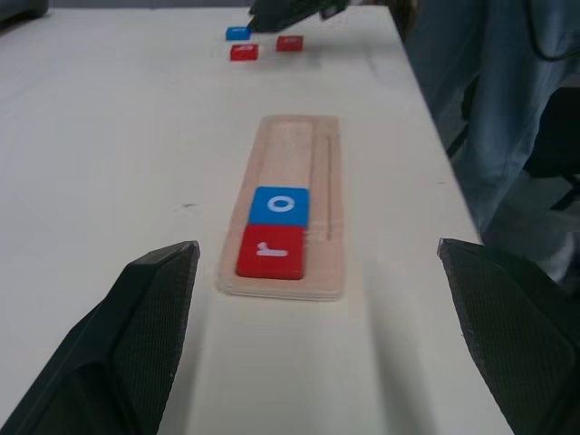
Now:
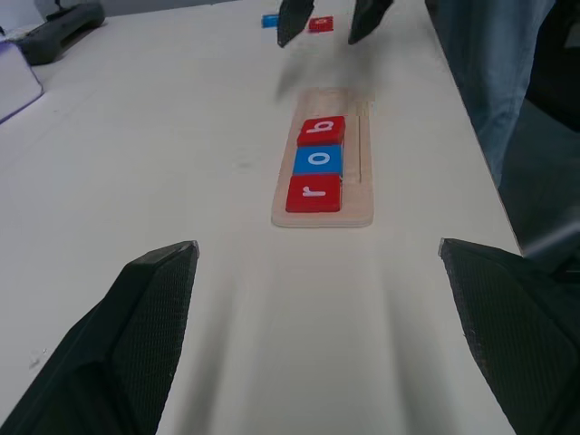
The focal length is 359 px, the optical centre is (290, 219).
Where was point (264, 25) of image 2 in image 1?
[227, 39]
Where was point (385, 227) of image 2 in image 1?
[359, 302]
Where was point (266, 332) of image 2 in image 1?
out of view
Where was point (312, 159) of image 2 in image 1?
[272, 203]
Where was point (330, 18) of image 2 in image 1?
[300, 38]
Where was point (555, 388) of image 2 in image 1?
on the gripper
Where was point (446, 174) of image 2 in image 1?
[428, 233]
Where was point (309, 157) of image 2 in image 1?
[269, 201]
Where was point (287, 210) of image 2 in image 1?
[238, 273]
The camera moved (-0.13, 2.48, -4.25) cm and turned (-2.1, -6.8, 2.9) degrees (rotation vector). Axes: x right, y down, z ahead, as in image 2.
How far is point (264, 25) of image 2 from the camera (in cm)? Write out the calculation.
In image 1: (227, 39)
Lens distortion: small
Without the rotation = (227, 39) rotated by (2.1, 6.8, -2.9) degrees = (260, 28)
Disparity in x = 260 - 264 = -4 px, too small to triangulate
Depth: about 47.8 cm
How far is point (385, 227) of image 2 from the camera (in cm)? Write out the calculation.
In image 1: (359, 302)
Lens distortion: small
Without the rotation = (359, 302) rotated by (2.1, 6.8, -2.9) degrees = (408, 286)
Disparity in y = 286 - 227 = 59 px
Pixels from centre = 286 - 219 = 67 px
Depth = (focal length * move down - pixels from centre * move ahead) / disparity = (359 * 2.48 - 67 * (-4.25)) / 59 = (890.32 - (-284.75)) / 59 = 1175.07 / 59 = 19.9 cm
